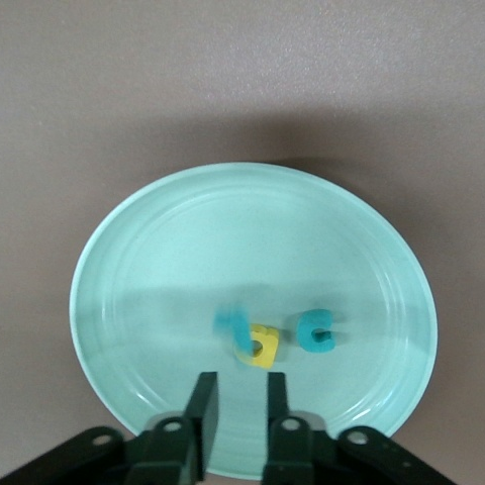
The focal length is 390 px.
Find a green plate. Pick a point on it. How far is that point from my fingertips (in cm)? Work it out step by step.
Where the fingertips would meet: at (241, 394), depth ≈ 16.4 cm
Green plate: at (270, 239), depth ≈ 20.9 cm
Ahead = object depth − fingertip depth = 20.9 − 16.4 = 4.5 cm
Right of the fingertips ≈ 1.3 cm
Down from the fingertips ≈ -6.6 cm
Distance = √(ahead² + right² + down²) = √(4.5² + 1.3² + (-6.6)²) = 8.1 cm
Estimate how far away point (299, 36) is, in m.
0.180
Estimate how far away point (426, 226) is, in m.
0.206
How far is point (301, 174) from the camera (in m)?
0.183
